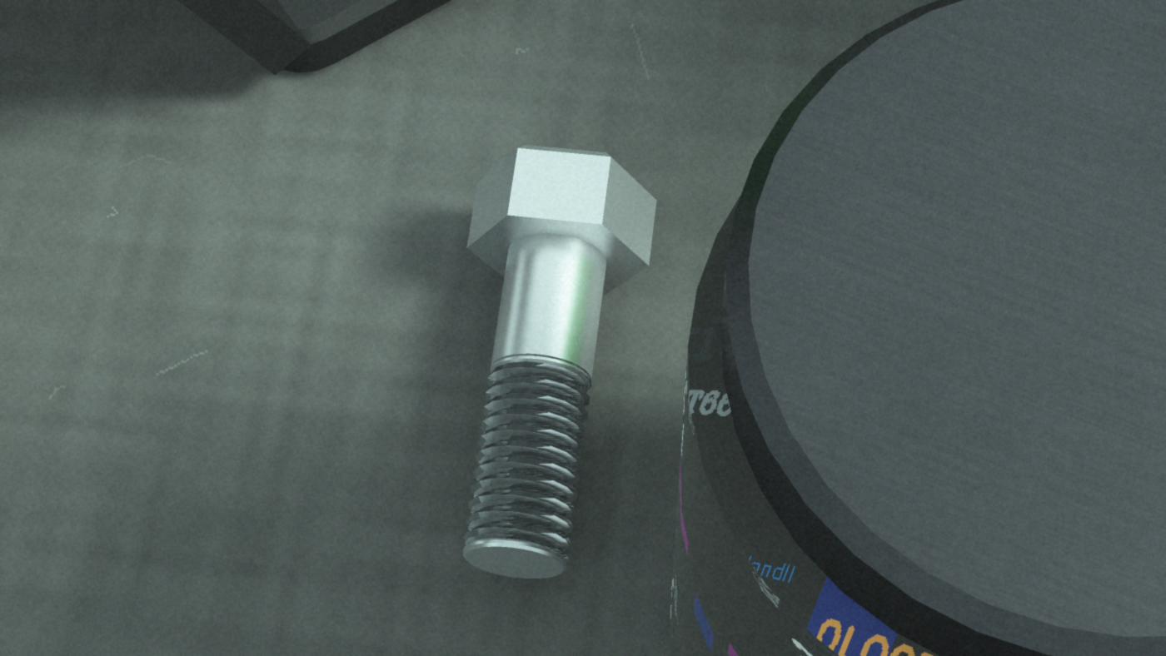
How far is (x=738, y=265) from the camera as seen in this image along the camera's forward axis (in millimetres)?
177

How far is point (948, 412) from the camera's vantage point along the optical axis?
17.0 centimetres

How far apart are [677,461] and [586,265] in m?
0.03

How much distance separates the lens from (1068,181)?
0.588ft

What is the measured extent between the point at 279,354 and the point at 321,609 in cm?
4.3

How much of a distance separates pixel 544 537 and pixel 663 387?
0.04 meters

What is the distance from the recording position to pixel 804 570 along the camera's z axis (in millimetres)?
182

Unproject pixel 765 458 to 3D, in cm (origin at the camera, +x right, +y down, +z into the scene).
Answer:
(1.7, 1.2, 17.4)

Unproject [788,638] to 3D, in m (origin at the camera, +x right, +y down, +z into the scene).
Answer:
(0.020, 0.031, 0.190)

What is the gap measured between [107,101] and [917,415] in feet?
0.66

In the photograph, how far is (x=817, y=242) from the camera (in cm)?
17.7

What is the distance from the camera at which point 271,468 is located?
0.30m

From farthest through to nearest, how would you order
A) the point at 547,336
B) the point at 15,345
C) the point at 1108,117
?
the point at 15,345 > the point at 547,336 > the point at 1108,117

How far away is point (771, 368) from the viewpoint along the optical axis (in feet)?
0.56

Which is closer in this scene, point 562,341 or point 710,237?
point 562,341

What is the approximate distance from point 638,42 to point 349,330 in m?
0.07

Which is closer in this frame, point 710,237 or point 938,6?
point 938,6

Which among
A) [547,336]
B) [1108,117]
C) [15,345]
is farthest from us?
[15,345]

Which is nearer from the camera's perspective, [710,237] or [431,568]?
[431,568]

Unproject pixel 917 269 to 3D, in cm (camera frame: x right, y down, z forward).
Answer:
(3.1, -0.5, 17.6)

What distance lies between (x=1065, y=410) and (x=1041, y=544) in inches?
0.51

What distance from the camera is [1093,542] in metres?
0.17

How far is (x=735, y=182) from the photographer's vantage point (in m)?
0.32
